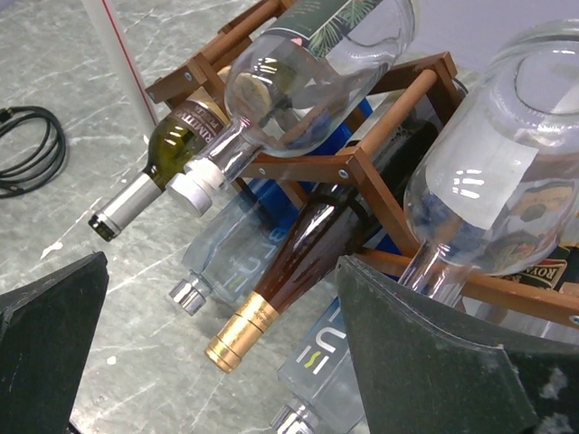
> Tell me if the dark bottle at 335,225 is further right than the fingers.
Yes
> How far are the gripper fingertips from the silver cap at 185,294? I need it in mm.
249
> Which direction and how far sideways to align the fingertips with the brown wooden wine rack at 577,306? I need it in mm. Use signs: + is right.
+190
> After going 38 mm forward, am I still short of the brown wooden wine rack at 577,306?
No
